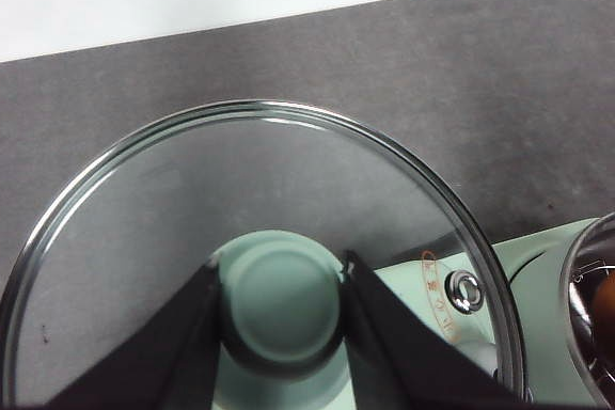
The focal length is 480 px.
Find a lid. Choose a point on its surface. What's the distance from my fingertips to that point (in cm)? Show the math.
Where the fingertips would meet: at (285, 271), depth ≈ 12.3 cm
Lid: at (213, 176), depth ≈ 17.4 cm
Forward = object depth - fingertip depth = 17.4 - 12.3 = 5.1 cm
Right of the fingertips ≈ -2.6 cm
Down from the fingertips ≈ -2.2 cm
Total distance = √(forward² + right² + down²) = √(5.1² + (-2.6)² + (-2.2)²) = 6.1 cm
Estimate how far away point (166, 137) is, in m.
0.166
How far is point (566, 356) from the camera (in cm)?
27.2
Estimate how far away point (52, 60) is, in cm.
50.4
